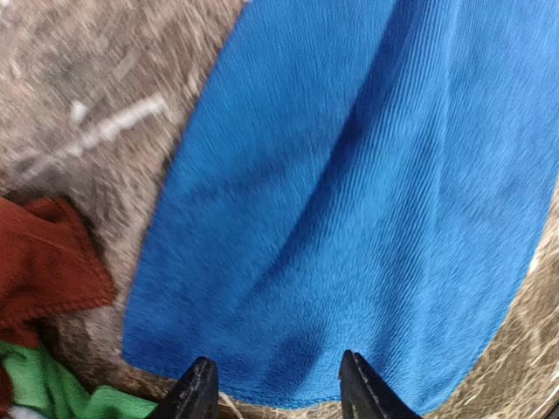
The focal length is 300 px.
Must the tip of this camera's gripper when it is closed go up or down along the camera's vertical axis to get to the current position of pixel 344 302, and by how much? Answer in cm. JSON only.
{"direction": "up", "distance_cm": 1.8}

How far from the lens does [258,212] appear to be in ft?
0.343

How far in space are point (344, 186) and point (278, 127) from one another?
3.0 cm

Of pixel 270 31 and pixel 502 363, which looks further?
pixel 502 363

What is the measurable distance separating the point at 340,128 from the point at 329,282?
0.182ft

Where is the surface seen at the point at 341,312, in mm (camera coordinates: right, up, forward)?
(27, -40, 111)

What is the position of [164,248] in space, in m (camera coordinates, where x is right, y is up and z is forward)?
(-0.041, -0.014, 0.109)

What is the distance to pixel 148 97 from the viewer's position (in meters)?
0.101

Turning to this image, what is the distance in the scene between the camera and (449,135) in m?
0.094

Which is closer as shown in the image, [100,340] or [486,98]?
[486,98]

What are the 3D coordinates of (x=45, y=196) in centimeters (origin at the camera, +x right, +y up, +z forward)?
(-10.4, 0.6, 11.1)

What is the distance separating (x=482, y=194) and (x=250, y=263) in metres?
0.096

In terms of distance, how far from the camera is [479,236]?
0.103m

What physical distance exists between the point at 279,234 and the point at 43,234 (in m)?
0.100

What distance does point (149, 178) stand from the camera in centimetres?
10.7

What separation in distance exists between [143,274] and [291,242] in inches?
2.39

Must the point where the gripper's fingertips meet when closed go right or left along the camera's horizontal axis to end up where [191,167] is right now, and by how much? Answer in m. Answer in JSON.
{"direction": "left", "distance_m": 0.031}

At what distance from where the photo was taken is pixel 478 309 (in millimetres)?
111

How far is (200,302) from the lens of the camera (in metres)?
0.113

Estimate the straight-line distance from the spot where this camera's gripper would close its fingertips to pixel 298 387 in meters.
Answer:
0.038

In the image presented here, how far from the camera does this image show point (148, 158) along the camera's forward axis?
10.6 cm

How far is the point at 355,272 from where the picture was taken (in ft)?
0.351

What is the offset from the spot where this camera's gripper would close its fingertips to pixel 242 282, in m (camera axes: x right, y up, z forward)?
(-0.014, 0.027, 0.018)

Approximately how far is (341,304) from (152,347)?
8.5 cm

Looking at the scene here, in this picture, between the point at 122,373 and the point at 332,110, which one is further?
the point at 122,373
